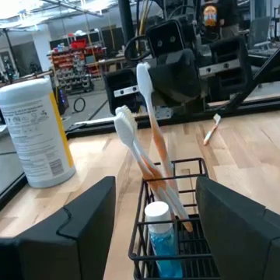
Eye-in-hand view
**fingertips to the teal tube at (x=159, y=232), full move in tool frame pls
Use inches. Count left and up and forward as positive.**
-0.6, -4.1, +3.7

